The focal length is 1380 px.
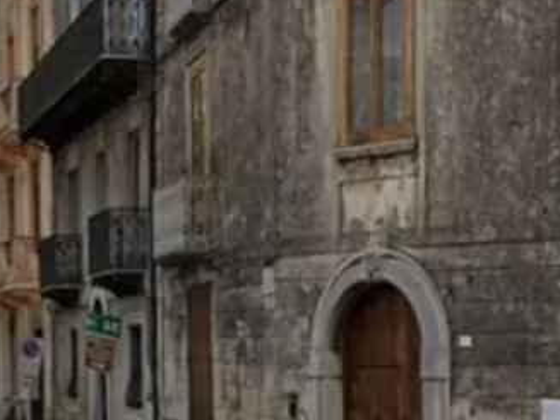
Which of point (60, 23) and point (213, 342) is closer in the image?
point (213, 342)

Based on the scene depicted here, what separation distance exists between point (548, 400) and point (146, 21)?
478 inches

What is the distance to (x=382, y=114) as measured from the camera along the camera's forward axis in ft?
46.5

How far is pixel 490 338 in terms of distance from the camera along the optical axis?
12756 millimetres

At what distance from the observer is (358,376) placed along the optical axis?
1459 cm

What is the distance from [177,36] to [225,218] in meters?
3.73

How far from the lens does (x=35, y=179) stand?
34.6 metres

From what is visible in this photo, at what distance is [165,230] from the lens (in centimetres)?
1963

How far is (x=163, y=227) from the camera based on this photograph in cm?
1978

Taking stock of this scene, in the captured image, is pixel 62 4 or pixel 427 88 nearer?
pixel 427 88

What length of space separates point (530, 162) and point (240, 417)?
20.0ft

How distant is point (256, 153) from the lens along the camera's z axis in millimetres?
16351

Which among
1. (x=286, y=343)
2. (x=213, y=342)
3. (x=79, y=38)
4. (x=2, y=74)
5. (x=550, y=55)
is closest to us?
(x=550, y=55)

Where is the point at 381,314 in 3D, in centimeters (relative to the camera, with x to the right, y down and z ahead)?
(105, 109, 1440)

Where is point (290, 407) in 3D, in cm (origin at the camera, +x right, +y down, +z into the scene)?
(11, 216, 1521)

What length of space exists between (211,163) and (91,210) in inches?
391

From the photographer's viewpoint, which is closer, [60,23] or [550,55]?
[550,55]

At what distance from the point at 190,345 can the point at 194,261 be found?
1569 mm

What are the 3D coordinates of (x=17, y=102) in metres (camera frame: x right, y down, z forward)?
(-6.05, -2.50, 32.53)

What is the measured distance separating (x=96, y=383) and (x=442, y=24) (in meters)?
15.2

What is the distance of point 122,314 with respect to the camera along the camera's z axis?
24120 mm

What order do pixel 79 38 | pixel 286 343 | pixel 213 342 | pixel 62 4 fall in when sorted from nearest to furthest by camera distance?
pixel 286 343 → pixel 213 342 → pixel 79 38 → pixel 62 4

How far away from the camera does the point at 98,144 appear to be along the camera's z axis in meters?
27.0
